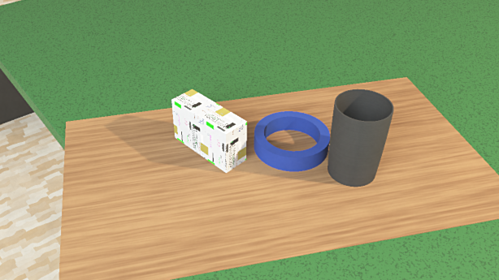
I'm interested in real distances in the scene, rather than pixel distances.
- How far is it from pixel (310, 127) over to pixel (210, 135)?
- 6.0 inches.
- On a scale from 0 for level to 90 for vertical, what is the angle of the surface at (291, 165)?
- 90°.
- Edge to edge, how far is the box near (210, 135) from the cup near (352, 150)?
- 4.1 inches.
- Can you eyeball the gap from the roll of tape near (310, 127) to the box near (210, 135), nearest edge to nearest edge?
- 0.7 inches.
